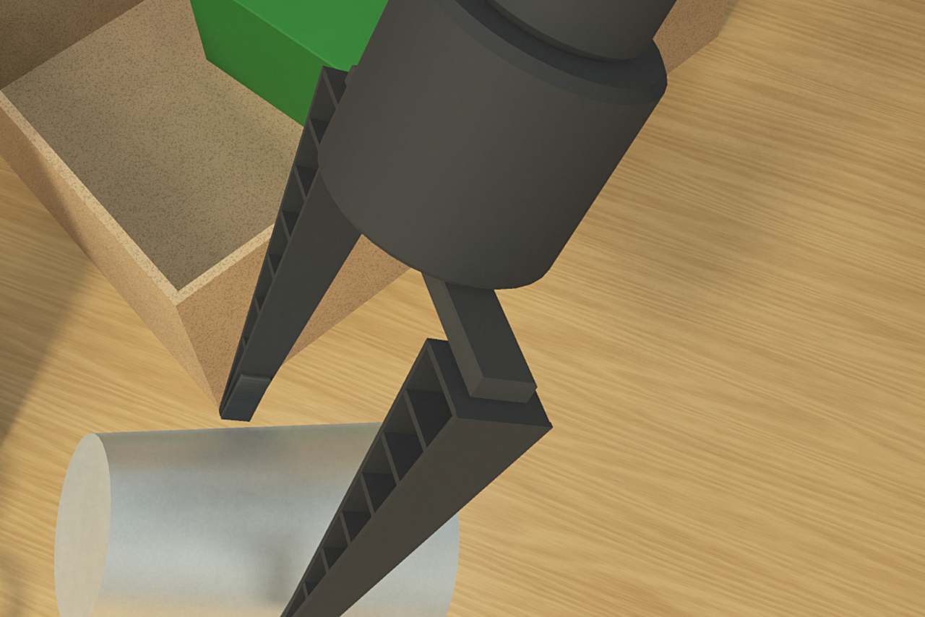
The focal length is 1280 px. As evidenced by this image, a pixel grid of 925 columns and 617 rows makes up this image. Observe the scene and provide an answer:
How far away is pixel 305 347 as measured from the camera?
0.693m

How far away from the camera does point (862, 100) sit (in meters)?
0.770

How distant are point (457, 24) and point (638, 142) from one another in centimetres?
51.9

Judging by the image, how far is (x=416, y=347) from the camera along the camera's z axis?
69.4 centimetres

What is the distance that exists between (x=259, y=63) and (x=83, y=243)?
142 millimetres

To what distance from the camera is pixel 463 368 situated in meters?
0.268

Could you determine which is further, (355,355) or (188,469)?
(355,355)

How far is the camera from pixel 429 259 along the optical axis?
0.899 ft

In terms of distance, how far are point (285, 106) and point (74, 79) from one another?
0.133m

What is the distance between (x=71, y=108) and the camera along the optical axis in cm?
76.3

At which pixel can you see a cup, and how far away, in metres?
(222, 524), 0.338 metres

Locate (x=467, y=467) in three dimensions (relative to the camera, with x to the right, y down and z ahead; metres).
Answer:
(0.001, 0.034, 0.277)

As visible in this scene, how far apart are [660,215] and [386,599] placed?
1.378 ft

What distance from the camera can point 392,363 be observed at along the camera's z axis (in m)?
0.689

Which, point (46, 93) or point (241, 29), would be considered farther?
point (46, 93)

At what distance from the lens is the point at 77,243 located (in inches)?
28.30

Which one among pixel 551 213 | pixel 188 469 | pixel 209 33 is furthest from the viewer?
pixel 209 33

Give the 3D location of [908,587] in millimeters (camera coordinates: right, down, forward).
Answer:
(220, 138, 633)
